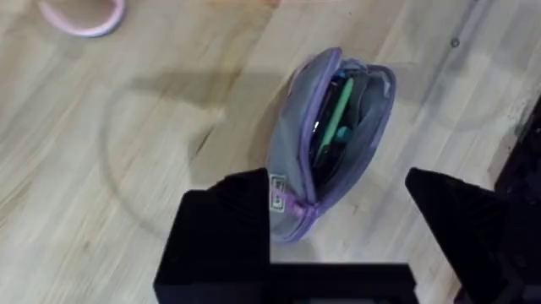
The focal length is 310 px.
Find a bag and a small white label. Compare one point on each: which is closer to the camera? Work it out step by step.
Bag: pixel (303, 198), depth: about 29.6 cm
Small white label: pixel (276, 180), depth: about 32.8 cm
Compare the depths: 29.6 < 32.8
Closer: bag
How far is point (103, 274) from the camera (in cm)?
35.3
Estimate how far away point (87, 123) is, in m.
0.340
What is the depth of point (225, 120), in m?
0.366
